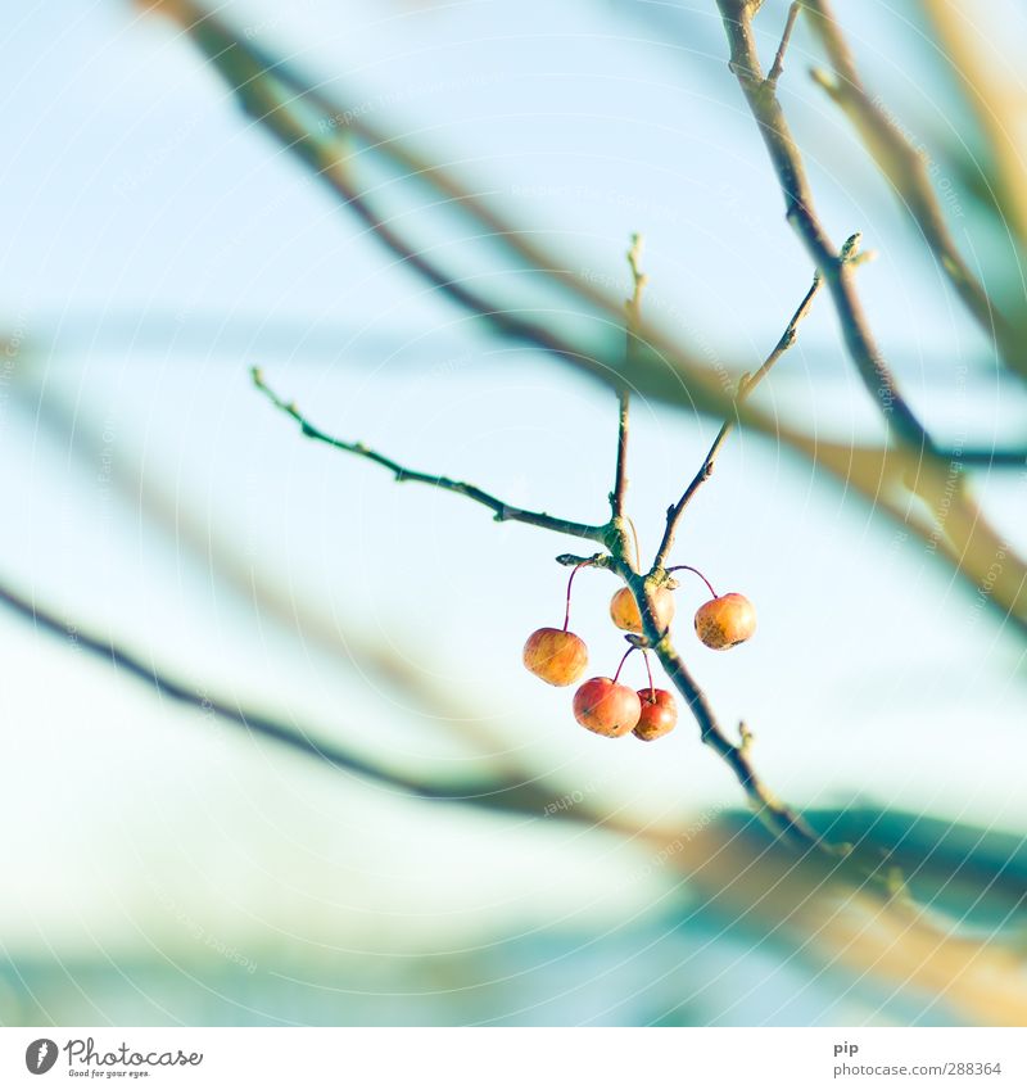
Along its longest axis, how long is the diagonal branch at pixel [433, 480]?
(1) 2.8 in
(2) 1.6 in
1
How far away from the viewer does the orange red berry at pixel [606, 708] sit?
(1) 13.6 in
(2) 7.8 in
1
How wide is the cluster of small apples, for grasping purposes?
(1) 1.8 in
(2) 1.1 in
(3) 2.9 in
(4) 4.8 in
1
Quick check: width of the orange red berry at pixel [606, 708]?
0.6 in.
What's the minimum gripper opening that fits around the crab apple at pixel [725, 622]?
0.5 in.
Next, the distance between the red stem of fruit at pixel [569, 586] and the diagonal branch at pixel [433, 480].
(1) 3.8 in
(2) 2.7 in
2
